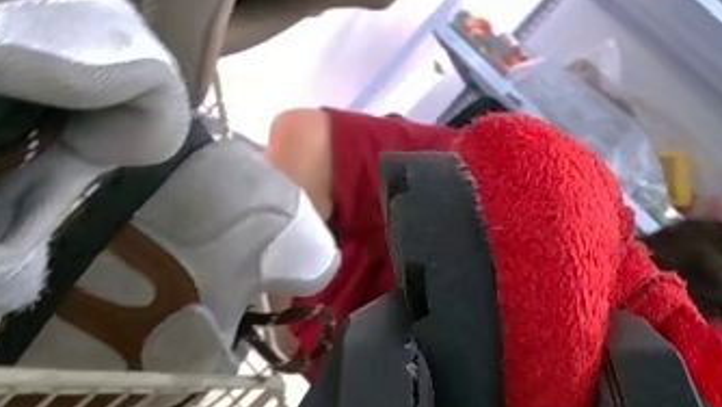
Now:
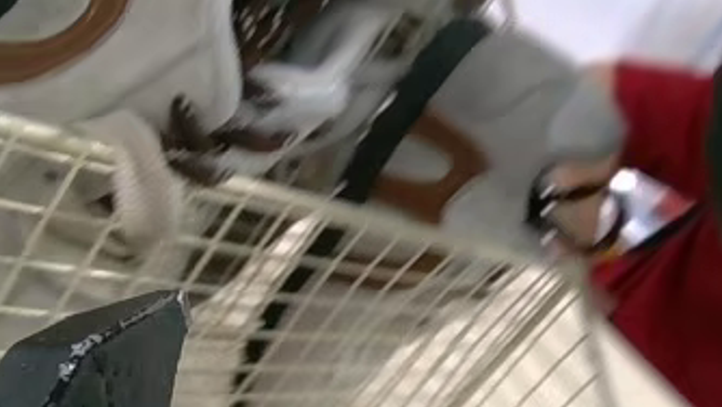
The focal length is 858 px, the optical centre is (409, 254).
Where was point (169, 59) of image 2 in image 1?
out of view
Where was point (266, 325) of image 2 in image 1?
out of view
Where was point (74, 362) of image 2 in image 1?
on the gripper
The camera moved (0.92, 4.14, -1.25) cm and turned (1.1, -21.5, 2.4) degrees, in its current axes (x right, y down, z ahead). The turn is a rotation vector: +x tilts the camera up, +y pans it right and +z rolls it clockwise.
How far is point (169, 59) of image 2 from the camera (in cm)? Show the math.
In image 1: out of view, so can't triangulate
Estimated depth ≈ 15.8 cm
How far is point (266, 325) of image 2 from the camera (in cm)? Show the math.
In image 1: out of view, so can't triangulate
Estimated depth ≈ 26.7 cm
